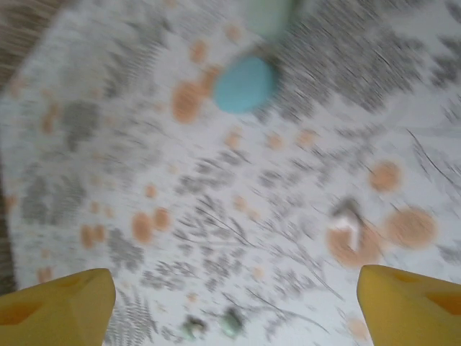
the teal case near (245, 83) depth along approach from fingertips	18 cm
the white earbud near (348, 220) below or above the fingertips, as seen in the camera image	above
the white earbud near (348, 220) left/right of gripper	right
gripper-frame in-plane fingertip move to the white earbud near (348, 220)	9 cm right / 5 cm down
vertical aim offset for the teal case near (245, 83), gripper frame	4 cm up
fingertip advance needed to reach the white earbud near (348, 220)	11 cm
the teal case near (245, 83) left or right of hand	right
